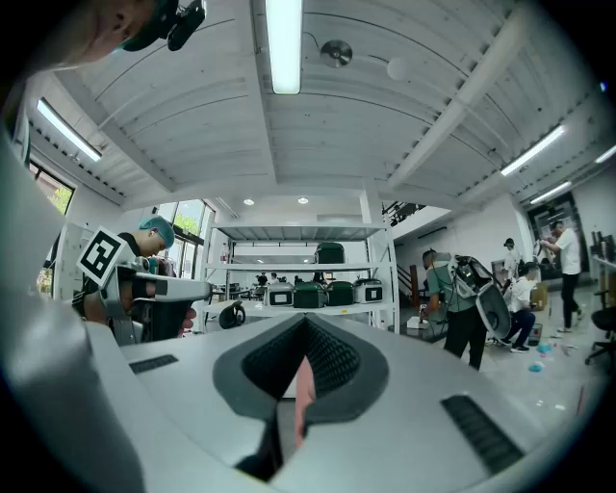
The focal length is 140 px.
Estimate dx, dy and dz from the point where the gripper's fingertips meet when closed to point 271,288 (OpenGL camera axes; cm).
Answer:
(-38.3, -41.9, -134.7)

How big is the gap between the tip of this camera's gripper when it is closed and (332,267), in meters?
1.244

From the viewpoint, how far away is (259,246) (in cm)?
688.1

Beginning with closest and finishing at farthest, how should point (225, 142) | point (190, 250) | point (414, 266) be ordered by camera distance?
point (225, 142), point (414, 266), point (190, 250)

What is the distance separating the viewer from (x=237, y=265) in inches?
49.97

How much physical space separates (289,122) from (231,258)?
1.812 meters

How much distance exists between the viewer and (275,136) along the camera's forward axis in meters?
1.426

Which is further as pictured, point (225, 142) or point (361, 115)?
point (225, 142)

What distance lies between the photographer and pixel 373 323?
1.676 meters

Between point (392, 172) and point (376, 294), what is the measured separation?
73.43 inches

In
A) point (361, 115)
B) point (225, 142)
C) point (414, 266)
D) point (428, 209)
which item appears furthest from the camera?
point (414, 266)

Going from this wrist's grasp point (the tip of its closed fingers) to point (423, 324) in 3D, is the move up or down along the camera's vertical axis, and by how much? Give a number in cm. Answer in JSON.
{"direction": "down", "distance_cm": 87.2}

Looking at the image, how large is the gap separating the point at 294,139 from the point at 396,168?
1575mm

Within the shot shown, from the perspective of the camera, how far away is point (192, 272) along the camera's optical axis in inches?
204.40

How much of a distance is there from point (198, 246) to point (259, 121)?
21.664 ft

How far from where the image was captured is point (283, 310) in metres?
1.231

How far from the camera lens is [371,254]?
1923 millimetres

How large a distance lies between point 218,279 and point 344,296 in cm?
678.2

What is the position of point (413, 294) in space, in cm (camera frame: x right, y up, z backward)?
(302.4, -147.5, -354.0)

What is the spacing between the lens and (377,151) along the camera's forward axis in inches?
63.66

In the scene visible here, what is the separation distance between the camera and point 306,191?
2.145 metres

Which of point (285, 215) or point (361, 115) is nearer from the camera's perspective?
point (361, 115)

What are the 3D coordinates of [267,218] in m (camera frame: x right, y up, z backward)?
(-1.727, 1.041, -5.772)

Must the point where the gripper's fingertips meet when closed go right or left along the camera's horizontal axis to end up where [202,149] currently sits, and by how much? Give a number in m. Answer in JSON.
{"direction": "left", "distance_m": 1.370}

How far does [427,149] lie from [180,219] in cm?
711.5

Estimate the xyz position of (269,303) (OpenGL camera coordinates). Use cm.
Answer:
(-41.4, -62.5, -140.2)
